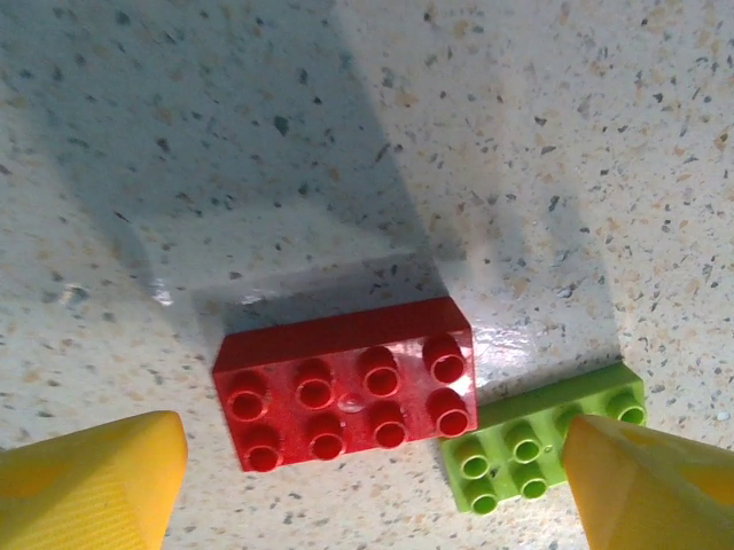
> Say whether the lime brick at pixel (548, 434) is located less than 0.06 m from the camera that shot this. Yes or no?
No
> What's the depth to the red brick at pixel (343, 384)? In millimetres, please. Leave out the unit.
110
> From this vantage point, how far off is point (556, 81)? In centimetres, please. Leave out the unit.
11
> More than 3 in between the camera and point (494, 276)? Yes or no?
Yes
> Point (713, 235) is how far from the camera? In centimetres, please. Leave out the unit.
13
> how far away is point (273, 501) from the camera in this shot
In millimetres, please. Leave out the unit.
144
